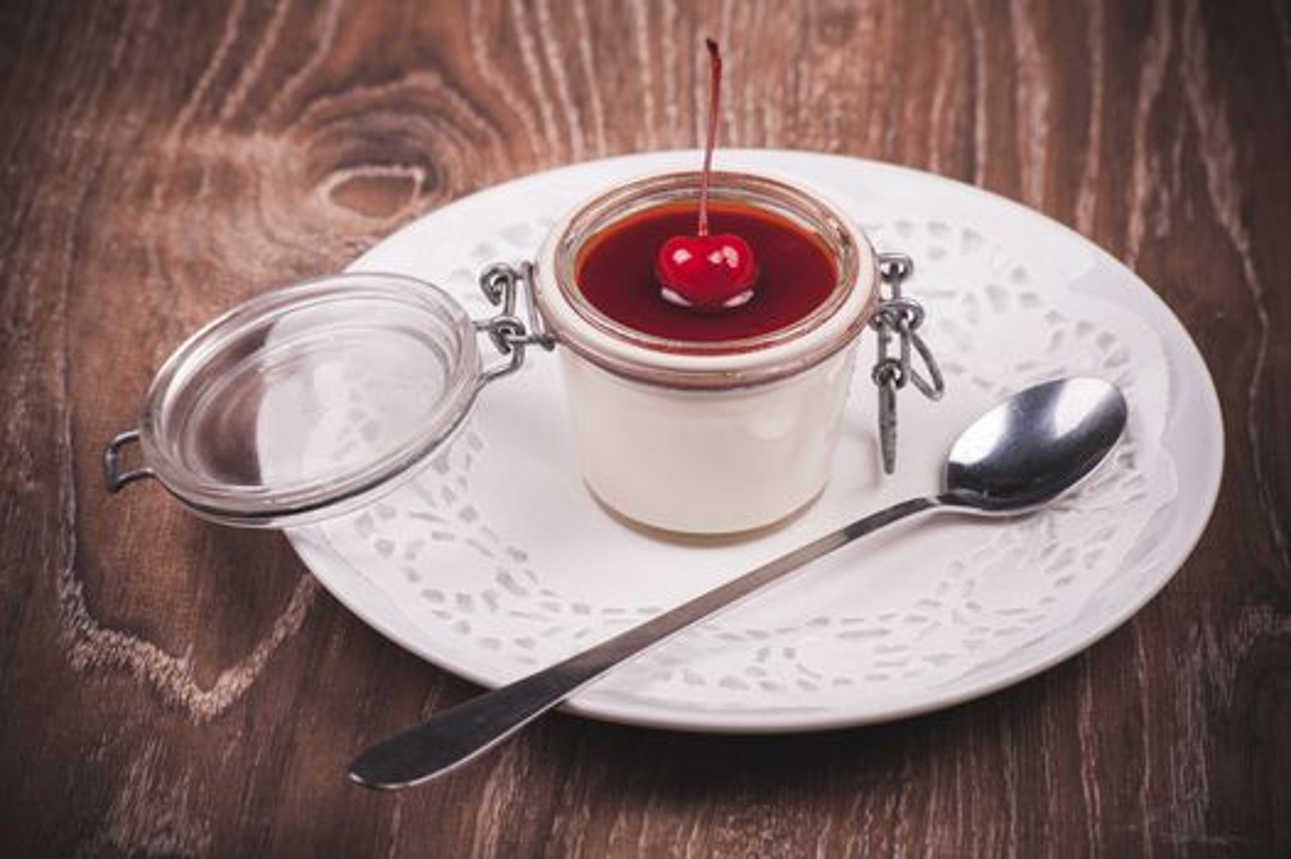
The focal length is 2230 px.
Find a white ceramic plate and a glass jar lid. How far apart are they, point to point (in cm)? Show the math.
White ceramic plate: at (857, 607), depth ≈ 42.0 cm
Glass jar lid: at (305, 401), depth ≈ 45.2 cm
Difference across the image ≈ 11.6 cm
Depth difference = 45.2 − 42.0 = 3.2 cm
Straight-line distance = √(difference across the image² + depth difference²) = √(11.6² + 3.2²) = 12.0 cm
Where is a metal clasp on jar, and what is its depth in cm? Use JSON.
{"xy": [909, 347], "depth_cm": 46.3}
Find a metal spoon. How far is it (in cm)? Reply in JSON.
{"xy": [975, 482], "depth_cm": 44.2}
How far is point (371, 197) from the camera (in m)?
0.55
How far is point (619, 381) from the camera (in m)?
0.41
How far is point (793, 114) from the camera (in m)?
0.58
